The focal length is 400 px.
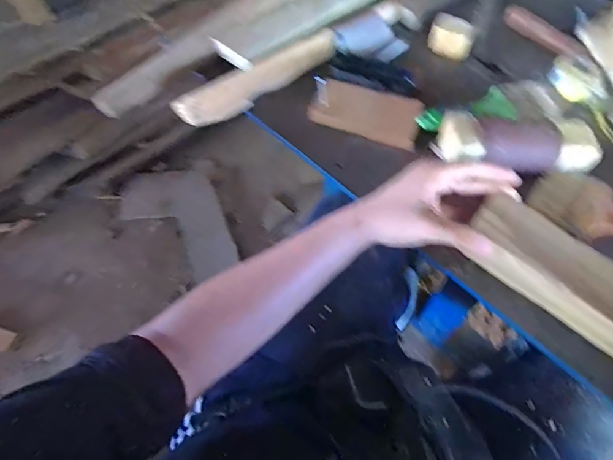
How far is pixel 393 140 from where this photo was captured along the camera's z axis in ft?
1.62

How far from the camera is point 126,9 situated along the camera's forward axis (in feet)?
4.43

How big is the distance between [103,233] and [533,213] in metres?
1.21

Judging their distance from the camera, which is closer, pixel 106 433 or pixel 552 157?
pixel 106 433

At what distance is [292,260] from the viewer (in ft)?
1.34

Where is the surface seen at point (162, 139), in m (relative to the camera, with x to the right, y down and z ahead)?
(-0.474, -0.299, 1.359)

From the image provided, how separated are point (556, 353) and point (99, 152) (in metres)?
1.32

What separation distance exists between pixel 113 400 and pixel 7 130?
143.9cm

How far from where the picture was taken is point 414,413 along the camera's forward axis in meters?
0.43

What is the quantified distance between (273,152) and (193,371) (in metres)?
1.11

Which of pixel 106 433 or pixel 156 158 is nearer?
pixel 106 433

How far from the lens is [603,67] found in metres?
0.52

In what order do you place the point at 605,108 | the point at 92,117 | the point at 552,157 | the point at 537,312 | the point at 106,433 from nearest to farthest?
the point at 106,433 → the point at 537,312 → the point at 552,157 → the point at 605,108 → the point at 92,117

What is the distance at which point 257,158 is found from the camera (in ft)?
4.67

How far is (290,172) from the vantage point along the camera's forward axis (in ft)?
4.69

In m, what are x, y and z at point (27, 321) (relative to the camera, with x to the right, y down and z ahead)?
(-0.788, 0.259, 1.196)

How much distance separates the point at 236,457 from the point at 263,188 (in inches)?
44.35

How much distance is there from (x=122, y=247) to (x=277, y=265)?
1037 millimetres

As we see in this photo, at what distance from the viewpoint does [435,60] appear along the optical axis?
636 millimetres

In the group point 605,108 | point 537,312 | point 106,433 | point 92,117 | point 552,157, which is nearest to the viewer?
point 106,433

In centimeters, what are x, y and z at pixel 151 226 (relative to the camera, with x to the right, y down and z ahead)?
(-49.2, -1.3, 131.9)

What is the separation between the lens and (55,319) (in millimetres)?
1225

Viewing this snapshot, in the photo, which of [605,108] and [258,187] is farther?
[258,187]
